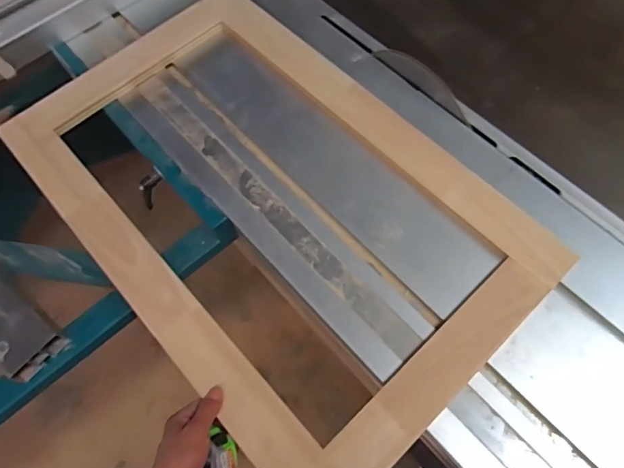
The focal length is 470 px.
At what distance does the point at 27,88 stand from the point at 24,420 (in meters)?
0.92

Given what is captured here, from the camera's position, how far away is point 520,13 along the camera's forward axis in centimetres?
83.2

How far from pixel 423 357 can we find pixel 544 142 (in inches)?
15.83

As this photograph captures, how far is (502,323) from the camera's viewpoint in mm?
589

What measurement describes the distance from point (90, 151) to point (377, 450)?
878mm

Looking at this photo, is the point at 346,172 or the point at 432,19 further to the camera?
the point at 432,19

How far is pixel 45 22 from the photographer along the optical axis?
885 mm

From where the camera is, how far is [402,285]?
659 millimetres

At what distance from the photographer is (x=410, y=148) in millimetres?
714

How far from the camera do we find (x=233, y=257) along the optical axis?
1.50 metres

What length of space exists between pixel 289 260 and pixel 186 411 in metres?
0.24

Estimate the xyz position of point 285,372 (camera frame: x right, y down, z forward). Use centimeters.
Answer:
(-7.7, 42.1, 143.3)

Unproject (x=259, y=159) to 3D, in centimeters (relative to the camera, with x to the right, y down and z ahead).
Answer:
(-8.3, -12.1, 77.7)

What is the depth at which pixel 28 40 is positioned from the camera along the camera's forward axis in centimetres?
88.2

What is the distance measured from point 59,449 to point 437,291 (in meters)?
1.27

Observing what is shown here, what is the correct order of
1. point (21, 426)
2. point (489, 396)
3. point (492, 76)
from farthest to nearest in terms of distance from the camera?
point (21, 426) → point (492, 76) → point (489, 396)

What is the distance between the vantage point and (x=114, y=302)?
731mm

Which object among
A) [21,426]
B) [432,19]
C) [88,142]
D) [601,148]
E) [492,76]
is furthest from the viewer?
[21,426]

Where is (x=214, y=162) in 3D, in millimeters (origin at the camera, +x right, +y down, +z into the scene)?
(-155, -116, 783)

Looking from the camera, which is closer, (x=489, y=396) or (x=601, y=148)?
(x=489, y=396)

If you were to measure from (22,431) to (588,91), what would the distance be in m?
1.59

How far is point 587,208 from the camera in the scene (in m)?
0.66

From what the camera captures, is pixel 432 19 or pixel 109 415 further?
pixel 109 415
